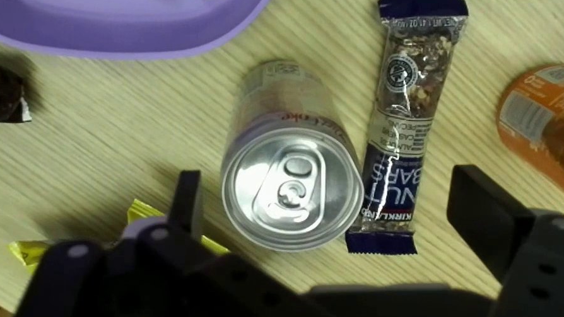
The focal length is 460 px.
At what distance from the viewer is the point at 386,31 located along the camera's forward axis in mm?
258

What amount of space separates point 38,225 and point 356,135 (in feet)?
0.711

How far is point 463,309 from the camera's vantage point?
92 millimetres

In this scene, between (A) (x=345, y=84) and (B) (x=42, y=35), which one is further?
(A) (x=345, y=84)

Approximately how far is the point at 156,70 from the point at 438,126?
0.556 ft

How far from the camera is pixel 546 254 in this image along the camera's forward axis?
0.100m

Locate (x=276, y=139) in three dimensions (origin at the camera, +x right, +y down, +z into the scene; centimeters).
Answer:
(-0.2, -0.7, 16.9)

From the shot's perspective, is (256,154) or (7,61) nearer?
(256,154)

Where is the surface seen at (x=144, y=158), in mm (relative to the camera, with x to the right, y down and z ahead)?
(-87, 0, 283)

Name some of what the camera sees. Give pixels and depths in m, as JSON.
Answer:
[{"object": "nut bar", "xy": [405, 120], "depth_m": 0.256}]

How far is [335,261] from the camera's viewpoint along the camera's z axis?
320mm

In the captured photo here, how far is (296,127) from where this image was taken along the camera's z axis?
17.0 centimetres

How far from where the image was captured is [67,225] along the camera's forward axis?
30.1 cm

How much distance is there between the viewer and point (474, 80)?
0.272 meters

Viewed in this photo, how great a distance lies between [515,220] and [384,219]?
16.0 centimetres

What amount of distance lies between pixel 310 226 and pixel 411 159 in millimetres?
105

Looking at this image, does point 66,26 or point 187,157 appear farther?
point 187,157

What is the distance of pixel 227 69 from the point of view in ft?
0.859
